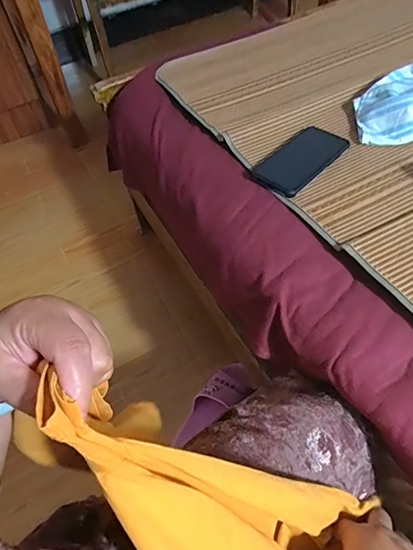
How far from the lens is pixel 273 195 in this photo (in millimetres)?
576

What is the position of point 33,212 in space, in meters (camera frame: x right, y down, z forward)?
(-0.548, -0.197, 1.255)

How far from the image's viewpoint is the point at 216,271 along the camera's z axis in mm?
596

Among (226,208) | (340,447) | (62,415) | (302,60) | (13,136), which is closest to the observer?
(62,415)

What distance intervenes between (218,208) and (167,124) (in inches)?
9.16

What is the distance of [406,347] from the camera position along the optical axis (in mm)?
431

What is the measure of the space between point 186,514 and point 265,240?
0.351m

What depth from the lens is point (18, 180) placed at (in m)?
1.355

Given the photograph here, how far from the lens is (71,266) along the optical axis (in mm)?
1152

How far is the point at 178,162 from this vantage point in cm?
65.5

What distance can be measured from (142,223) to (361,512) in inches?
36.46

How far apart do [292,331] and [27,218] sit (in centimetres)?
105.1

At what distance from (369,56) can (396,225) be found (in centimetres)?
47.2

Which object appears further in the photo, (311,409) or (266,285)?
(266,285)

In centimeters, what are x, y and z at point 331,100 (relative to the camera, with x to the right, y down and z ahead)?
(22.3, -31.1, 70.8)

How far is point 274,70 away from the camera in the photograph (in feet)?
2.559

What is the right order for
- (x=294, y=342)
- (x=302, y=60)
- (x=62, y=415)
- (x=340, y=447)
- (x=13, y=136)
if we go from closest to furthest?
1. (x=62, y=415)
2. (x=340, y=447)
3. (x=294, y=342)
4. (x=302, y=60)
5. (x=13, y=136)

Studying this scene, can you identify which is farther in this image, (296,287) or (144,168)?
(144,168)

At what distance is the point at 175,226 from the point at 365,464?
457 millimetres

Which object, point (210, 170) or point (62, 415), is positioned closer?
point (62, 415)

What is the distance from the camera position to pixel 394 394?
407 millimetres

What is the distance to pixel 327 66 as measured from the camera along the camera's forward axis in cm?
78.2

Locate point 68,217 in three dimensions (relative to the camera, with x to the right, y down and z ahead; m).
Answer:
(-0.423, -0.175, 1.215)
